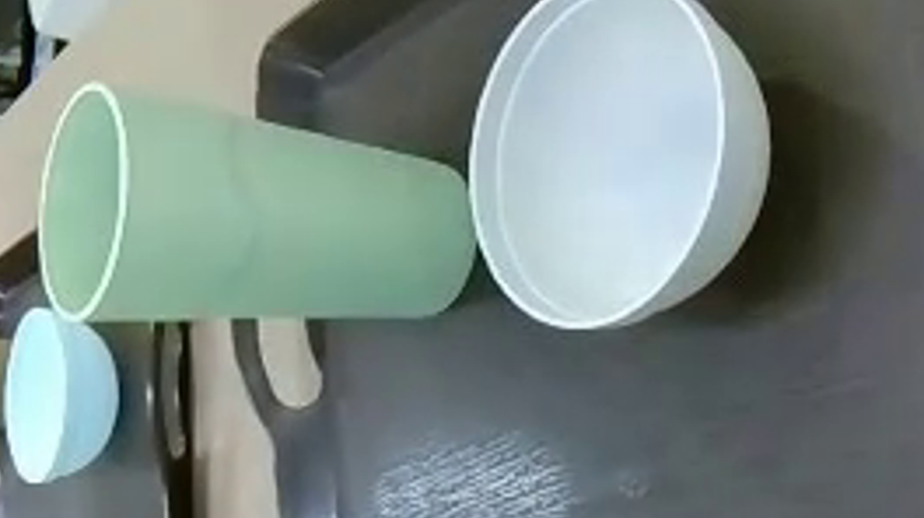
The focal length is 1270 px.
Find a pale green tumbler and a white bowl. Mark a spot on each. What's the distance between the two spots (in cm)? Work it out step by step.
Pale green tumbler: at (183, 215), depth ≈ 43.0 cm
White bowl: at (617, 166), depth ≈ 42.7 cm
Difference across the image ≈ 15.1 cm
Depth difference = 43.0 - 42.7 = 0.3 cm
Total distance = √(difference across the image² + depth difference²) = √(15.1² + 0.3²) = 15.1 cm
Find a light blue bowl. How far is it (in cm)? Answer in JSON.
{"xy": [57, 407], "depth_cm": 76.0}
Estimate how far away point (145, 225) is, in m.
0.421
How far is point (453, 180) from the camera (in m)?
0.516
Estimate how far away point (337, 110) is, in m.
0.599
